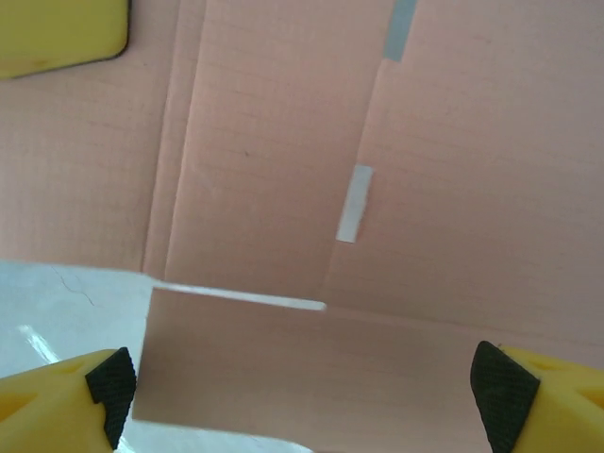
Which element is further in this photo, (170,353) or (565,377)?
(170,353)

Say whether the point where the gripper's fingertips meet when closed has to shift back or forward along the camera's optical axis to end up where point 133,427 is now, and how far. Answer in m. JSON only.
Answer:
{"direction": "forward", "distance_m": 0.145}

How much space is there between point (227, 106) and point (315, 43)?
0.074 ft

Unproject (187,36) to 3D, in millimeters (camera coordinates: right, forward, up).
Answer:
(-21, 71, 37)

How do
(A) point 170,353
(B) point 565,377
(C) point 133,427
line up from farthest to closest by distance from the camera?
(C) point 133,427 → (A) point 170,353 → (B) point 565,377

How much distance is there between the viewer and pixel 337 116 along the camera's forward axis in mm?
83

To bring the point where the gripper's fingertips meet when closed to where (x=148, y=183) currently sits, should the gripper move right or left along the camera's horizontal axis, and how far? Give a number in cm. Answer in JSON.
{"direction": "left", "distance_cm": 3.3}

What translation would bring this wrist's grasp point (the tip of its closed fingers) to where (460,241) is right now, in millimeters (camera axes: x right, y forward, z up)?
(41, 4, 32)

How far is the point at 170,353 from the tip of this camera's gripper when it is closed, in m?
0.035

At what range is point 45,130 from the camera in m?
0.073

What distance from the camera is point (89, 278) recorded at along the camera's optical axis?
10.02 inches

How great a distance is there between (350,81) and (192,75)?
33 mm

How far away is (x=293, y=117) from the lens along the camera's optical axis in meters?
0.081

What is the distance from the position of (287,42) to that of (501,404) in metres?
0.090

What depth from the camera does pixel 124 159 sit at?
0.077m

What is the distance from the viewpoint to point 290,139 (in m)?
0.083

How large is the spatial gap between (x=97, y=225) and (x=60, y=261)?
0.041ft

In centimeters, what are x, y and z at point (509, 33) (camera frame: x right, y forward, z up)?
(4.8, 8.3, 4.4)

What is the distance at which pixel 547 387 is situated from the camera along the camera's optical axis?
0.220 ft

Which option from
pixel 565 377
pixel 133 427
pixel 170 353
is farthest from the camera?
pixel 133 427

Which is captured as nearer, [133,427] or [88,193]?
[88,193]

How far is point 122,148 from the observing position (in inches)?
3.00

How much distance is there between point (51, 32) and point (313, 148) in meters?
0.052

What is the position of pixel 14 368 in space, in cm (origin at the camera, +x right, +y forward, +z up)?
(-20.6, 26.8, -10.3)

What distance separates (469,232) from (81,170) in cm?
9.3

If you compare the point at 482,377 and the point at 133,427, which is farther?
the point at 133,427

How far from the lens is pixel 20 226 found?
0.257ft
